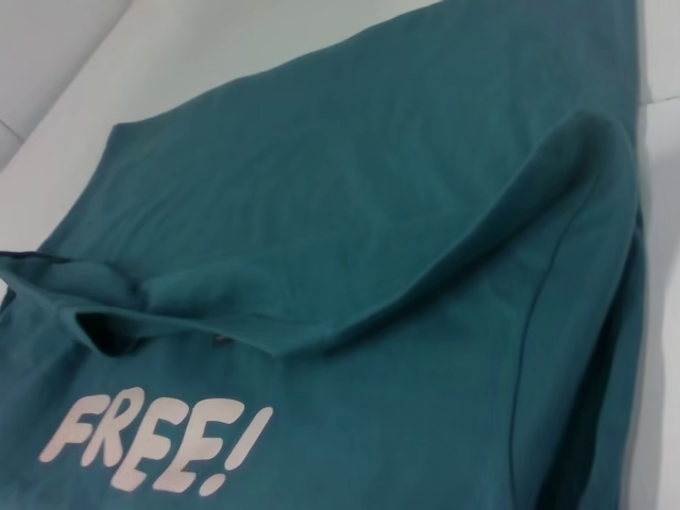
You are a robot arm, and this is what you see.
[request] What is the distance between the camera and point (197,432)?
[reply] 34.5 cm
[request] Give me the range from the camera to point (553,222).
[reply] 30.9 cm
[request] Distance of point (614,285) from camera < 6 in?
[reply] No
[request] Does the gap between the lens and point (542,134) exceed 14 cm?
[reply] Yes
